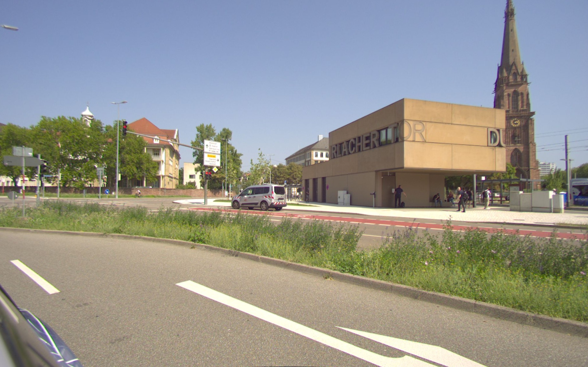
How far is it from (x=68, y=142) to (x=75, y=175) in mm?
8099

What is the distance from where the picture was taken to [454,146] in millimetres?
22038

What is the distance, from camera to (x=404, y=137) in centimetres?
2083

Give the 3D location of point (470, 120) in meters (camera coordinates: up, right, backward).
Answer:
(4.44, 13.28, -22.46)

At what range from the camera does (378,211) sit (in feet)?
72.5

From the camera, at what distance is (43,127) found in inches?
2784

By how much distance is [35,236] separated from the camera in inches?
384

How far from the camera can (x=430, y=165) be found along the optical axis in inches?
839

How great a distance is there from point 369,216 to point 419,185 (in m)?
8.64

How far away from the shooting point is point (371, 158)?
24763mm

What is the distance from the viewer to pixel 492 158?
22.9m

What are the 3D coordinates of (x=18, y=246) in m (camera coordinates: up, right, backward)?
(-1.66, -7.22, -8.14)

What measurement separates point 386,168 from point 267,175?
14.3 meters

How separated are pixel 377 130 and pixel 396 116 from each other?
2.60 metres

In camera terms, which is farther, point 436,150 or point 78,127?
point 78,127

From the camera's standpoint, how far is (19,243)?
8516 mm

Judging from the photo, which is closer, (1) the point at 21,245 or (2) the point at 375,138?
(1) the point at 21,245

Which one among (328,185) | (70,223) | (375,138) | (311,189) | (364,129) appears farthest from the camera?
(311,189)

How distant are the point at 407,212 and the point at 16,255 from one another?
20.3 m

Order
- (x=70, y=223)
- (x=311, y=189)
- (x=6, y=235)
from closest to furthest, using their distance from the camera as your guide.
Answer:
(x=6, y=235) < (x=70, y=223) < (x=311, y=189)

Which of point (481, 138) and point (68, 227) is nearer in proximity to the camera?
point (68, 227)

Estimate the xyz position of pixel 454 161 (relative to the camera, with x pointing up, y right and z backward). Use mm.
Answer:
(1429, 11819, -21849)

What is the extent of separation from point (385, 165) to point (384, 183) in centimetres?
215
